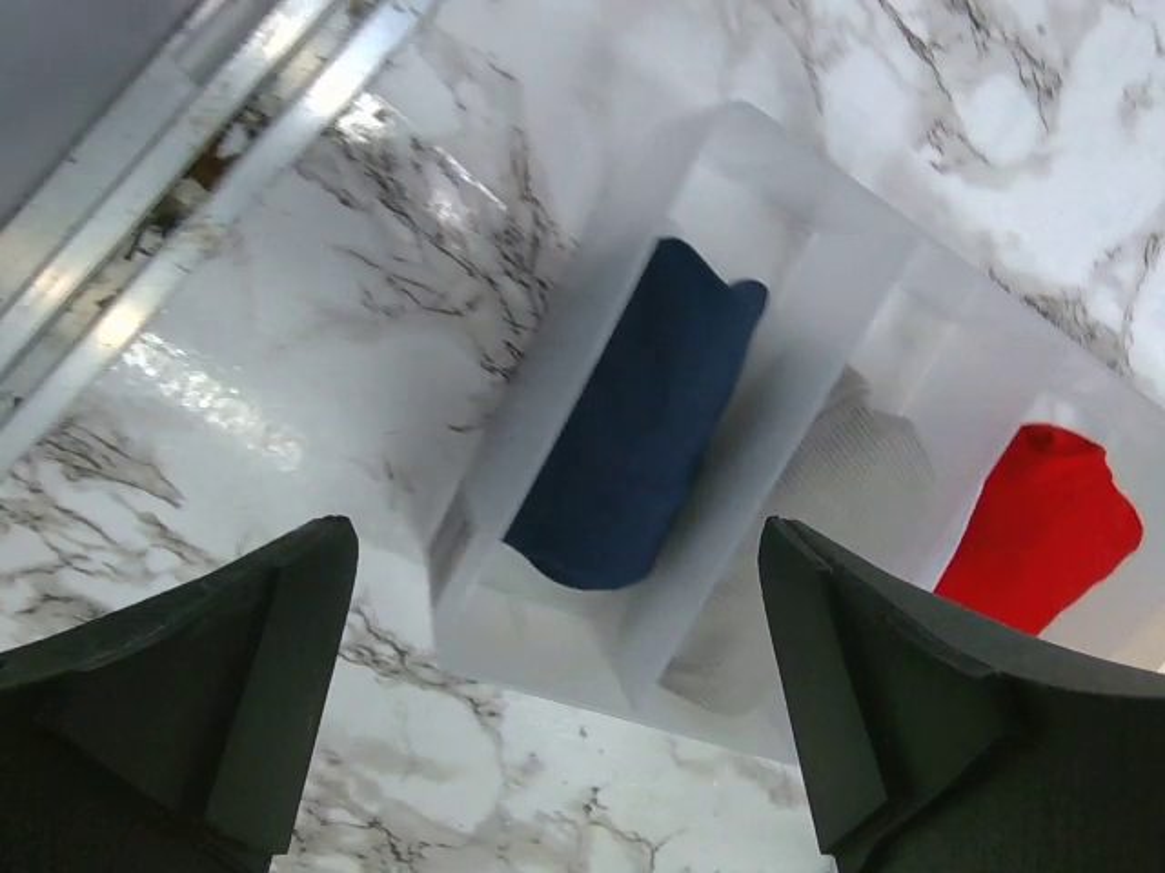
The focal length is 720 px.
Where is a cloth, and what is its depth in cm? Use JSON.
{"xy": [616, 477], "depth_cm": 21.0}
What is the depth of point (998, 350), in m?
0.285
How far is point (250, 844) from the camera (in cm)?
10.2
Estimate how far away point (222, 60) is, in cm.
19.0
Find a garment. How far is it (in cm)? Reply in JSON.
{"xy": [860, 473], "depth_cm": 22.0}
